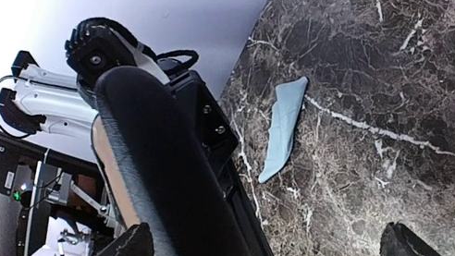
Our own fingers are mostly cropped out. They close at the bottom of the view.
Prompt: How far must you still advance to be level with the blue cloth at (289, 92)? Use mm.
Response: The blue cloth at (289, 92) is 346 millimeters ahead.

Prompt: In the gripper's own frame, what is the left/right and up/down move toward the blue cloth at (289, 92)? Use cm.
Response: It's 3 centimeters to the right and 12 centimeters down in the gripper's frame.

